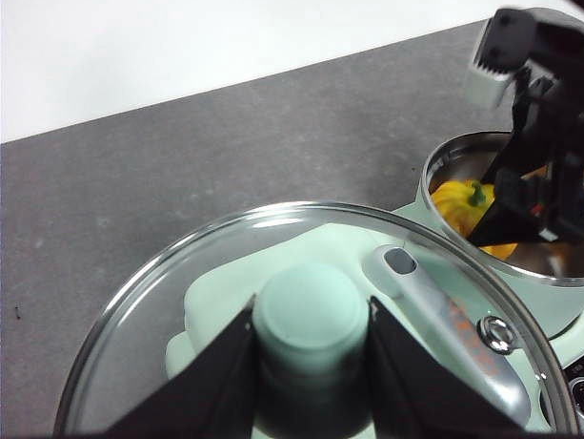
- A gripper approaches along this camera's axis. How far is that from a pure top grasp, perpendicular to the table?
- Roughly 42°
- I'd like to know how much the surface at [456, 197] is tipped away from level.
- Roughly 9°
